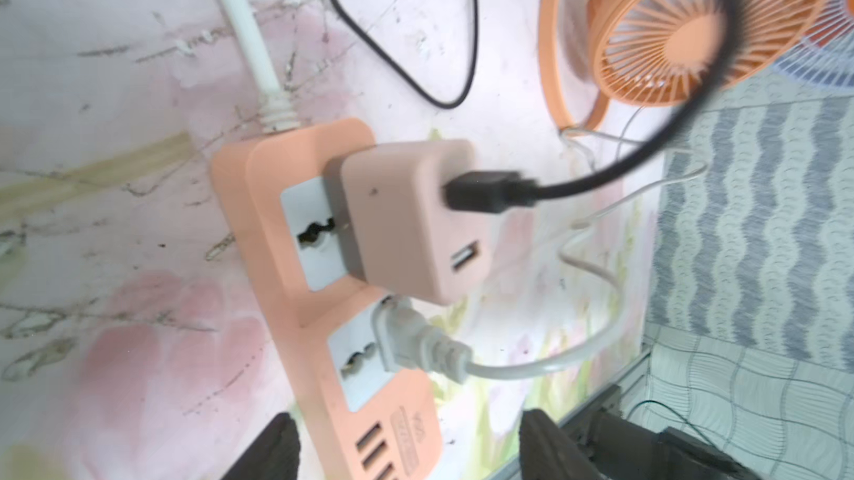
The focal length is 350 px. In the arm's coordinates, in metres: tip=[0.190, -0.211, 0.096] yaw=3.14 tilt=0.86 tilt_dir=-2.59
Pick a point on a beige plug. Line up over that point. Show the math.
Beige plug: pixel (421, 250)
Where the gripper would land: (325, 378)
Error right in the image ≈ 0.003 m
Error up in the image ≈ 0.046 m
Image right, in the arm's axes = (cos(yaw), sin(yaw)) = (cos(3.14), sin(3.14)) = (-1.000, 0.002)
Image up, in the arm's axes = (-sin(yaw), cos(yaw)) = (-0.002, -1.000)
Move = error right × image right + error up × image up = 0.003 × (-1.000, 0.002) + 0.046 × (-0.002, -1.000) = (-0.003, -0.046) m
Target = tip + move = (0.190, -0.211) + (-0.003, -0.046) = (0.187, -0.257) m
Distance to move = √((-0.003)² + (-0.046)²) = 0.046 m
Lined up before the move (within 0.02 m)? 0.046 ≥ 0.02, so no
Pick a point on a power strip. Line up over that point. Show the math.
Power strip: pixel (368, 410)
Where the gripper would land: (325, 378)
Error right in the image ≈ 0.020 m
Error up in the image ≈ -0.019 m
Image right, in the arm's axes = (cos(yaw), sin(yaw)) = (cos(3.14), sin(3.14)) = (-1.000, 0.002)
Image up, in the arm's axes = (-sin(yaw), cos(yaw)) = (-0.002, -1.000)
Move = error right × image right + error up × image up = 0.020 × (-1.000, 0.002) + (-0.019) × (-0.002, -1.000) = (-0.020, 0.019) m
Target = tip + move = (0.190, -0.211) + (-0.020, 0.019) = (0.170, -0.192) m
Distance to move = √((-0.020)² + 0.019²) = 0.028 m
Lined up before the move (within 0.02 m)? 0.028 ≥ 0.02, so no
